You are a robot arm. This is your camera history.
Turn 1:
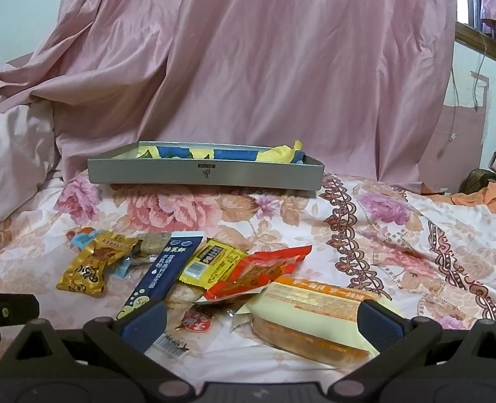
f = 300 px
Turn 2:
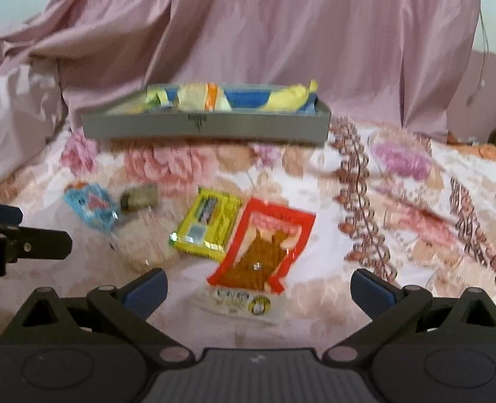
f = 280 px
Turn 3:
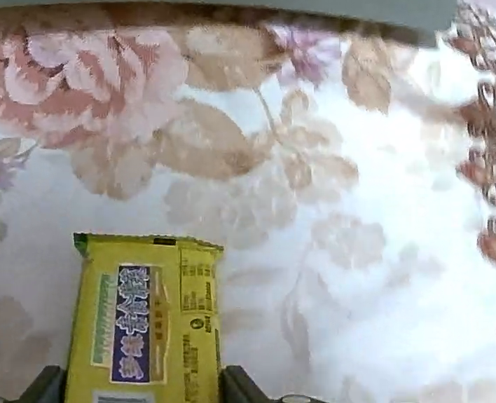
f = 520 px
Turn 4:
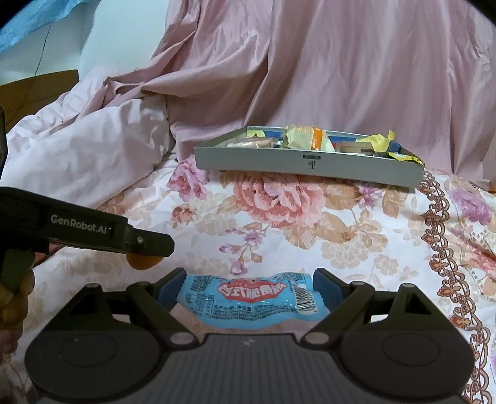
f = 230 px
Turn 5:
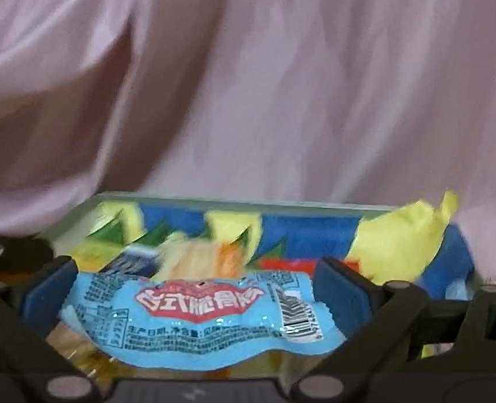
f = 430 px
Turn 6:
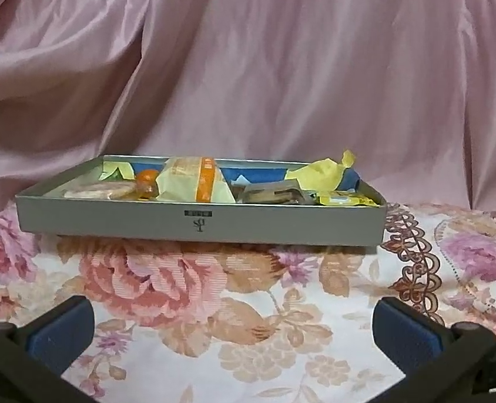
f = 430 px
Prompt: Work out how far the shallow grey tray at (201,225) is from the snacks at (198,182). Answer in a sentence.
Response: The shallow grey tray at (201,225) and the snacks at (198,182) sit about 4.4 centimetres from each other.

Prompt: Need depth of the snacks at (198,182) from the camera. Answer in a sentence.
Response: The range from the camera to the snacks at (198,182) is 39.9 centimetres.

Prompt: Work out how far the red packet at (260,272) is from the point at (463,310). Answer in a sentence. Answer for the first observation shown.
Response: The distance separating the red packet at (260,272) and the point at (463,310) is roughly 25.9 centimetres.

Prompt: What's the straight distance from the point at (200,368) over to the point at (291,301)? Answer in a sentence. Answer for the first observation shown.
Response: The point at (291,301) lies at a distance from the point at (200,368) of about 9.3 centimetres.

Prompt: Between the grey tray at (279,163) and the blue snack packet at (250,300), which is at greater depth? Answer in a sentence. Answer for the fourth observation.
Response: From the camera's viewpoint, the farther of the grey tray at (279,163) and the blue snack packet at (250,300) is the grey tray.

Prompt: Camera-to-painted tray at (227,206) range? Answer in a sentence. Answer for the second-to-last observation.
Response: Measured from the camera, the painted tray at (227,206) is 42.9 centimetres away.

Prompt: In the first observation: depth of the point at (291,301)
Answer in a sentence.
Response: The camera is separated from the point at (291,301) by 23.3 centimetres.

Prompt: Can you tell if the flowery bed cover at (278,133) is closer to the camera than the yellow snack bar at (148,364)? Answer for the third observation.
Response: Nope

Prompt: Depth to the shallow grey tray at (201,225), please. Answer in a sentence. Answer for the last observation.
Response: The distance between the lens and the shallow grey tray at (201,225) is 37.8 centimetres.

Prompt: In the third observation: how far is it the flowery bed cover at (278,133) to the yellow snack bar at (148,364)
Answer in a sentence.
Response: The direct distance between the flowery bed cover at (278,133) and the yellow snack bar at (148,364) works out to 17.3 centimetres.

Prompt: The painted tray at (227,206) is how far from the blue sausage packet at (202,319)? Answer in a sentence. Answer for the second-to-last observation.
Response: The segment joining the blue sausage packet at (202,319) and the painted tray at (227,206) has a length of 30.9 centimetres.

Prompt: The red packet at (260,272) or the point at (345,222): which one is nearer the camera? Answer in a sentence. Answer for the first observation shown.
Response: Between the red packet at (260,272) and the point at (345,222), the one closer to the camera is the red packet at (260,272).

